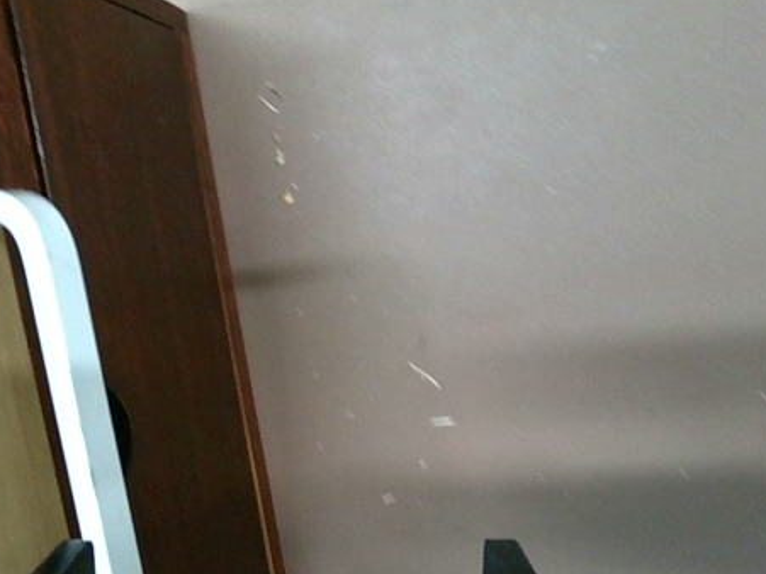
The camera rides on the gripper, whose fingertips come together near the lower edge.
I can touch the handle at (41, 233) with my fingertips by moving 2.4 inches to the left, 3.2 inches up and 0.2 inches forward.
